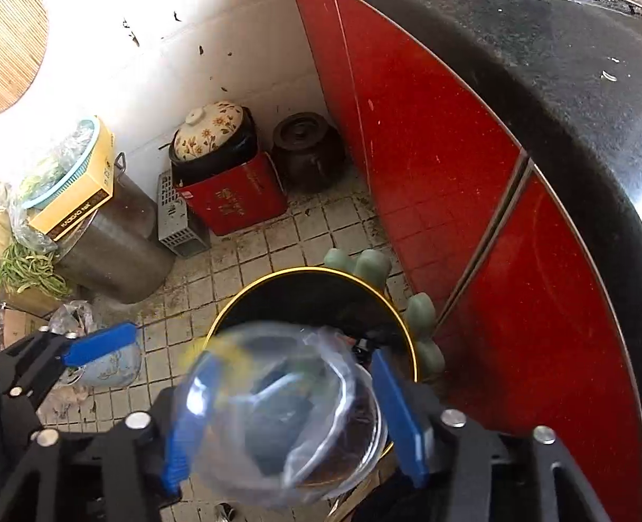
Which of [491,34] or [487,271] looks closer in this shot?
[491,34]

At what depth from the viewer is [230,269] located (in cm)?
97.4

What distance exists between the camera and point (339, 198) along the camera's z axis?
1000 mm

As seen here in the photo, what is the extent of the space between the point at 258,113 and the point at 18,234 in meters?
0.784

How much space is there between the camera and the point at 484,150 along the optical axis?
214mm

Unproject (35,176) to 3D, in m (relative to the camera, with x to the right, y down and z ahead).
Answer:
(-0.679, -0.218, 0.537)

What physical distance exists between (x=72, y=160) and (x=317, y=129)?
0.661 meters

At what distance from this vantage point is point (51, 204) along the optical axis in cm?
56.4

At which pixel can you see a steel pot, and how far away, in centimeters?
(116, 243), 77.5 centimeters

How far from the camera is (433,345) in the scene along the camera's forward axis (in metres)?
0.407

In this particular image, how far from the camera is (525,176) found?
0.173 m

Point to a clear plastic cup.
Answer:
(275, 417)

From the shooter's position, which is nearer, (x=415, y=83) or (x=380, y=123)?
(x=415, y=83)

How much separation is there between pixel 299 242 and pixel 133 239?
0.495m

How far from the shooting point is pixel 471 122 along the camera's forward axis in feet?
0.701

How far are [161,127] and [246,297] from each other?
78.1 cm

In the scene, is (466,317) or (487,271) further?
(466,317)

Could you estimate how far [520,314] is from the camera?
0.234 meters

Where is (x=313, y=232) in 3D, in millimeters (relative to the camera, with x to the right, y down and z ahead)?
(-21, -84, 970)

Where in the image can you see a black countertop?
(586, 105)
